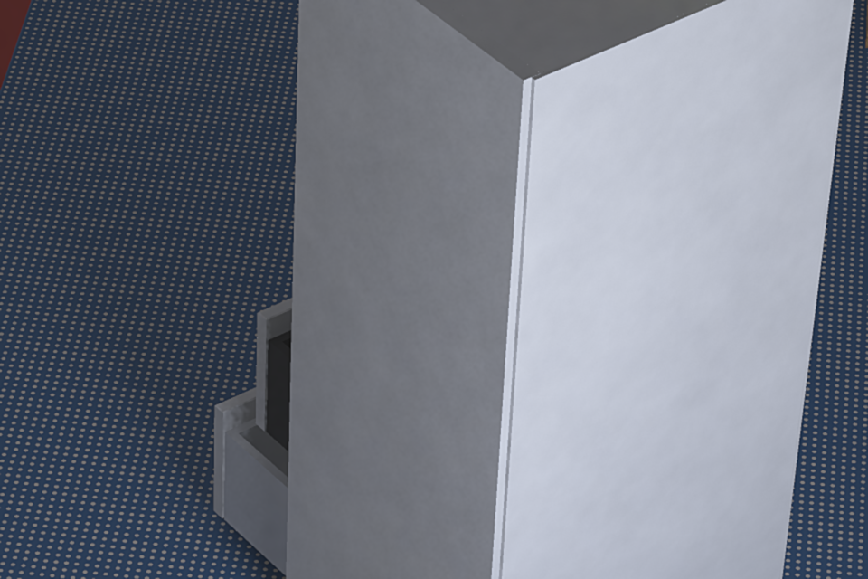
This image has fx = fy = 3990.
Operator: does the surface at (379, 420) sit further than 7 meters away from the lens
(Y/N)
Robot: N
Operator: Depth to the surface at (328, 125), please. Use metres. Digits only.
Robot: 2.92
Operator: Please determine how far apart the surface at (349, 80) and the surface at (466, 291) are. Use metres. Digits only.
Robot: 0.17
